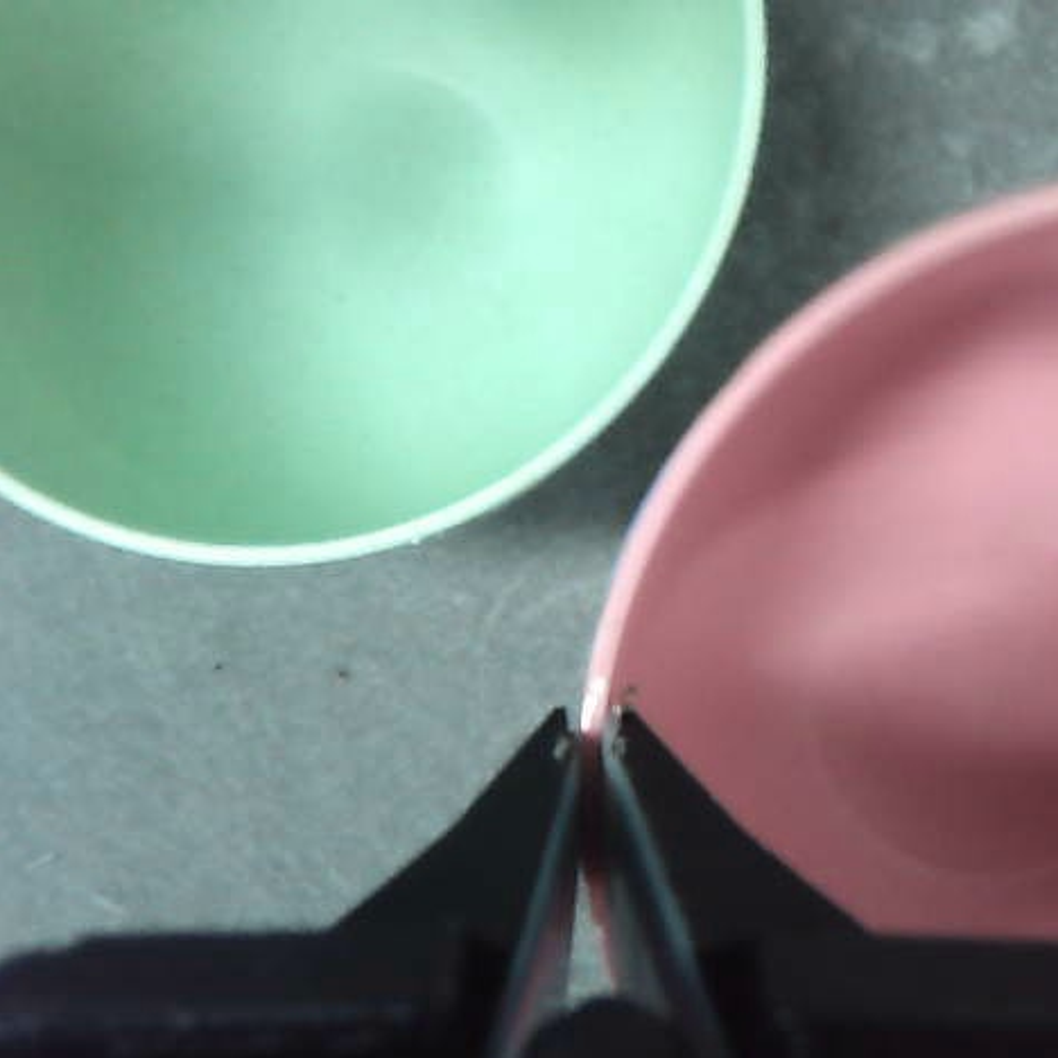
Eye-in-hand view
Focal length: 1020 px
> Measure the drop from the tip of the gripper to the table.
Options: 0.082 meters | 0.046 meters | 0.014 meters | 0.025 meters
0.082 meters
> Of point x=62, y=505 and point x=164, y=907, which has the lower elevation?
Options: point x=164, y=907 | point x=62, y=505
point x=164, y=907
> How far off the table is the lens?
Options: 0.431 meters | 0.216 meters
0.216 meters
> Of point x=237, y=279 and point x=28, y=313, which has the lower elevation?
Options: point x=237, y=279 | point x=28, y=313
point x=237, y=279
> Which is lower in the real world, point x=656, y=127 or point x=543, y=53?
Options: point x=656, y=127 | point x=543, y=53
point x=543, y=53
